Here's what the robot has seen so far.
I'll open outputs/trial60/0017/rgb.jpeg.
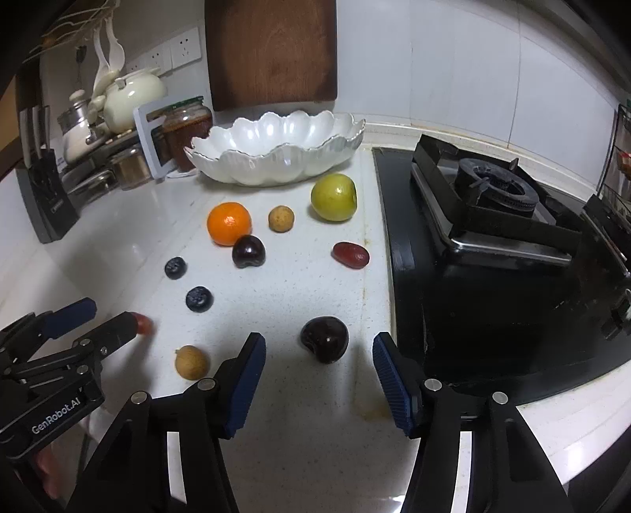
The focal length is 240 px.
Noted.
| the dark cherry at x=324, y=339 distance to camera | 13.7 cm. |
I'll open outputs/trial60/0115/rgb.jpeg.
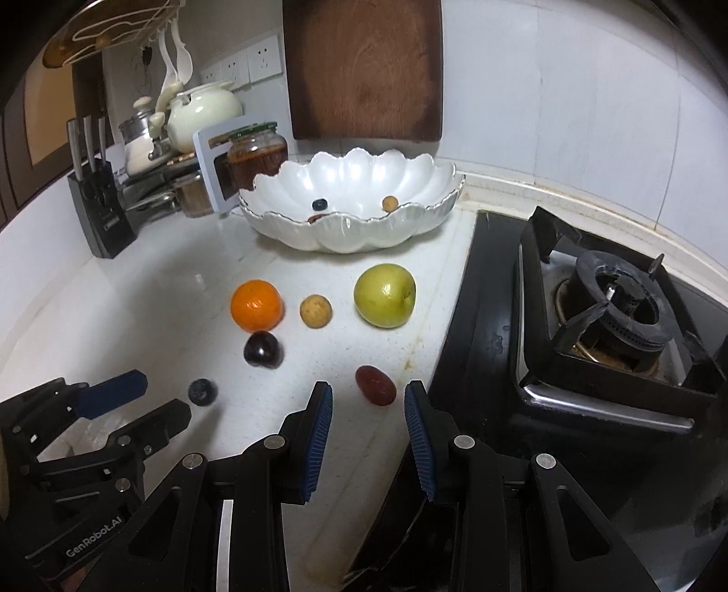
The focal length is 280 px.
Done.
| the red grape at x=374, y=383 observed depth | 17.3 cm. |
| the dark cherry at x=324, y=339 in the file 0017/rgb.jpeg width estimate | 2.9 cm. |
